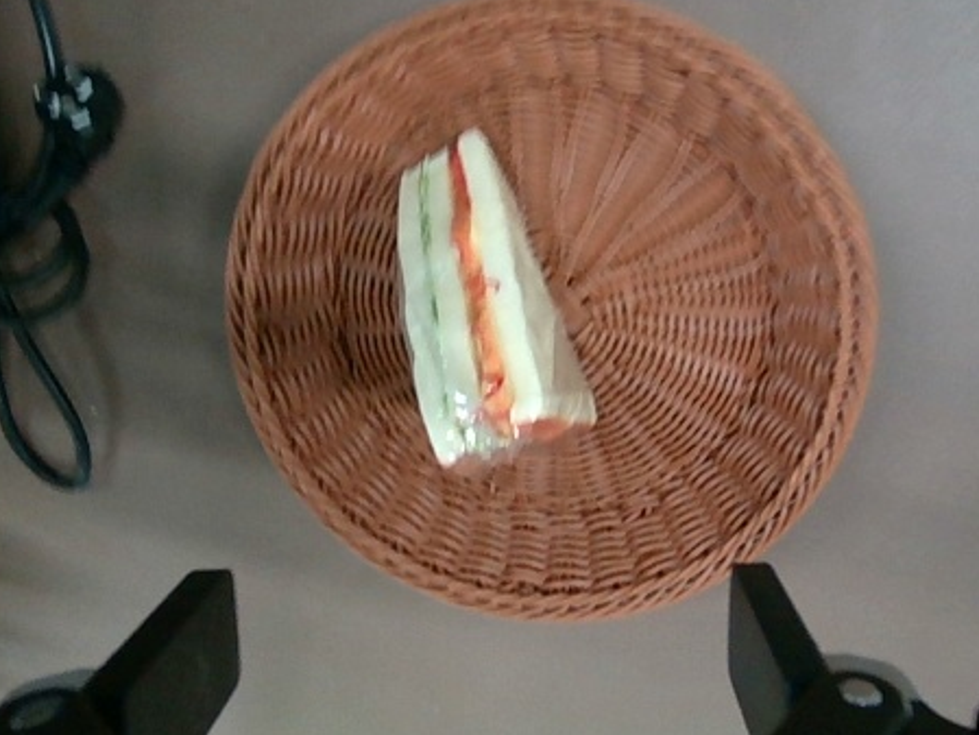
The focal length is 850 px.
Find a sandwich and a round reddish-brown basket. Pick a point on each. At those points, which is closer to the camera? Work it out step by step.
Sandwich: pixel (496, 371), depth ≈ 32.0 cm
Round reddish-brown basket: pixel (696, 219), depth ≈ 40.3 cm
Compare the depths: 32.0 < 40.3
Answer: sandwich
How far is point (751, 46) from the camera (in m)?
0.397
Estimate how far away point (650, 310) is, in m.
0.411
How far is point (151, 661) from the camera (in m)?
0.115
